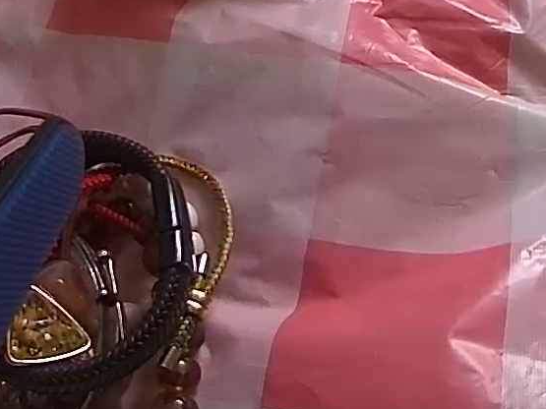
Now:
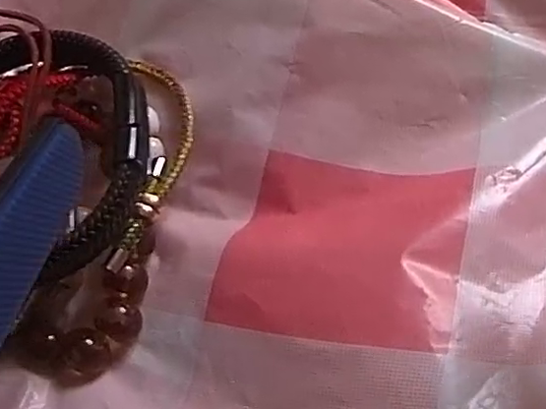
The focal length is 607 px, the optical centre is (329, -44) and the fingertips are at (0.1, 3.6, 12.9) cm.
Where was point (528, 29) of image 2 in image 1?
out of view
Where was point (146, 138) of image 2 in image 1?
[189, 237]
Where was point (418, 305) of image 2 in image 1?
[467, 380]
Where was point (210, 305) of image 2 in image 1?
[265, 393]
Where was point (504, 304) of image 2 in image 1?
out of view
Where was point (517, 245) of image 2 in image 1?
out of view
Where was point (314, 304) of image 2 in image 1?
[368, 387]
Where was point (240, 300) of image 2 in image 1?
[295, 388]
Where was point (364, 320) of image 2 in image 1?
[417, 398]
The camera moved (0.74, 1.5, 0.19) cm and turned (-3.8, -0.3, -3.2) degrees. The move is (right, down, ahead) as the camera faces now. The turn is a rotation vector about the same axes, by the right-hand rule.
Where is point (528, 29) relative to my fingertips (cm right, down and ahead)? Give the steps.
Same point in image 1: out of view, so can't triangulate
Depth ≈ 18.7 cm
Right of the camera ≈ 6.4 cm
Down from the camera ≈ 2.4 cm
Offset = (right, down, depth) - fingertips = (6.4, 2.4, 18.7) - (0.1, 3.6, 12.9) = (6.3, -1.2, 5.8) cm
Would the fingertips close on that exact spot? no
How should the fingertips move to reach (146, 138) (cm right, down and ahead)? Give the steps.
Same point in image 1: (189, 237)
Lens distortion: too large to triangulate
Depth ≈ 14.3 cm
Right of the camera ≈ -4.6 cm
Down from the camera ≈ 4.6 cm
Offset = (right, down, depth) - fingertips = (-4.6, 4.6, 14.3) - (0.1, 3.6, 12.9) = (-4.7, 1.0, 1.4) cm
Would the fingertips close on that exact spot? maybe
